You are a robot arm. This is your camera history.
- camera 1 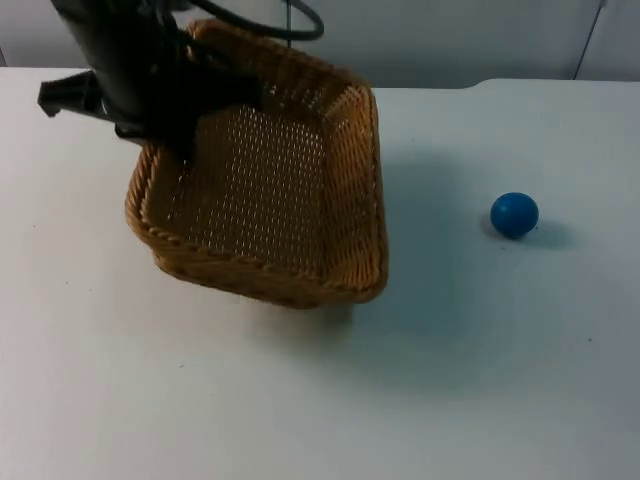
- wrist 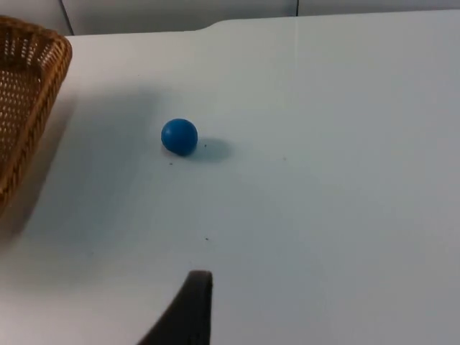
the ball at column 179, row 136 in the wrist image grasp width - 0.043 m.
